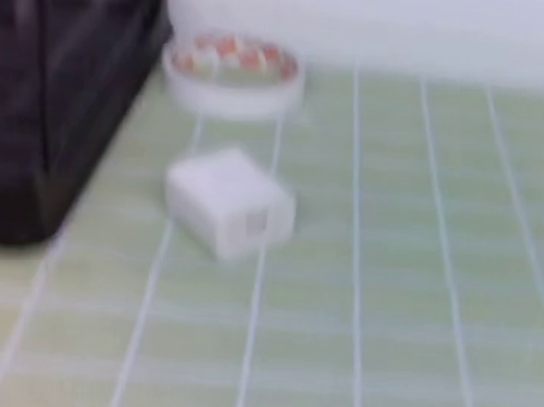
Prompt: How wide does the small white cube at pixel (x=220, y=194) measure?
Response: It measures about 6.5 centimetres.

Prompt: I'd like the distance from the camera to the small white cube at pixel (x=220, y=194).
Response: Its depth is about 45.5 centimetres.

Prompt: What's the distance to the rack at pixel (x=9, y=129) from the camera position?
Response: Somewhere near 46.4 centimetres.

